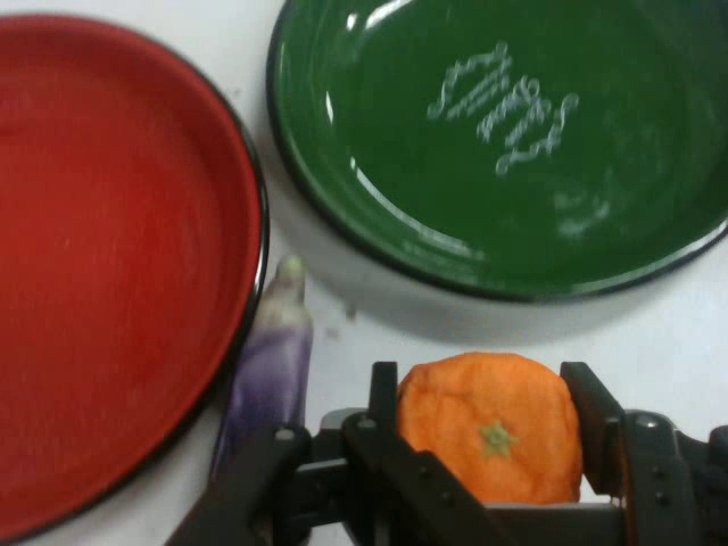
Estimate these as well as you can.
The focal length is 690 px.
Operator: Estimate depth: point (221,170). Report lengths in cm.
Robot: 29.7 centimetres
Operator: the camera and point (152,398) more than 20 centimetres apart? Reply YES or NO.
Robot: YES
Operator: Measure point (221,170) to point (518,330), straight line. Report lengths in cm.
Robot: 14.3 centimetres
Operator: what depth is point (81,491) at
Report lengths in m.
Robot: 0.240 metres
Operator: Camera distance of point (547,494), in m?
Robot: 0.144 metres
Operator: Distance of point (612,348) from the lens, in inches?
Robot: 11.1 inches
